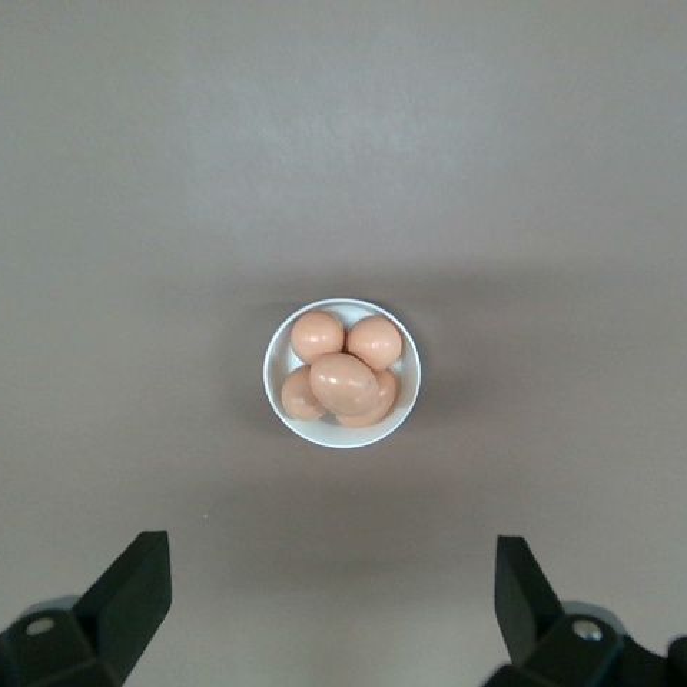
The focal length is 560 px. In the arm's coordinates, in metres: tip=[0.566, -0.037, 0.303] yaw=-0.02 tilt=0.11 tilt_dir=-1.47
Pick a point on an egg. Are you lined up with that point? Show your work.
Egg: pixel (344, 382)
Spot straight below the gripper: (351, 348)
Error right in the image ≈ -0.006 m
Error up in the image ≈ -0.018 m
Image right, in the arm's axes = (cos(yaw), sin(yaw)) = (cos(-0.02), sin(-0.02)) = (1.000, -0.020)
Image up, in the arm's axes = (-sin(yaw), cos(yaw)) = (0.020, 1.000)
Move = error right × image right + error up × image up = -0.006 × (1.000, -0.020) + (-0.018) × (0.020, 1.000) = (-0.006, -0.018) m
New position = tip + move = (0.566, -0.037) + (-0.006, -0.018) = (0.560, -0.055) m
Distance to move = √((-0.006)² + (-0.018)²) = 0.019 m
Lined up (within 0.02 m)? 0.019 < 0.02, so yes
